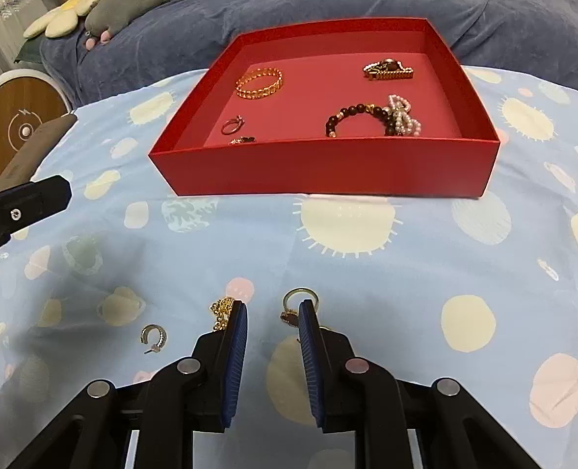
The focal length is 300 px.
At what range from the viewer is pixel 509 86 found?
0.811ft

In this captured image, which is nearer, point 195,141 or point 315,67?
point 195,141

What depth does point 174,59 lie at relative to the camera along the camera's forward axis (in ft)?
2.511

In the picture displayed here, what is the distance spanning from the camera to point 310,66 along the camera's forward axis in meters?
0.320

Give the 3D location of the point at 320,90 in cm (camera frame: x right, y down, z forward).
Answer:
(3.4, -14.9, 28.7)

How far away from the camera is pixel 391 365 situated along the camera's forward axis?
0.460 ft

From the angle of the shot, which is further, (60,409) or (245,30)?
(245,30)

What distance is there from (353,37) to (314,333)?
13.71 inches

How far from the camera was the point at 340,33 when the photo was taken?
0.303 metres

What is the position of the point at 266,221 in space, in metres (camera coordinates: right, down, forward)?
(-0.016, -0.009, 0.206)

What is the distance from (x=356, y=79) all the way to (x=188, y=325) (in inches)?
11.15

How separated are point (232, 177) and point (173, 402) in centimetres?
17.0

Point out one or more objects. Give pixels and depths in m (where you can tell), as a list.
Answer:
- gold bangle [259, 82]
- brooch [387, 70]: 0.269 m
- beaded bracelet [361, 118]
- small ring [231, 126]
- gold ring [299, 299]
- small hoop earring [153, 337]

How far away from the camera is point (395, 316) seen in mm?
154

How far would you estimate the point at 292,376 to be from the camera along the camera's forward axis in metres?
0.147

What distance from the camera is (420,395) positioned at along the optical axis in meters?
0.068

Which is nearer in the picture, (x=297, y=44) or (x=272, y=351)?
(x=272, y=351)

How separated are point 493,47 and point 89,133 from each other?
2.900ft
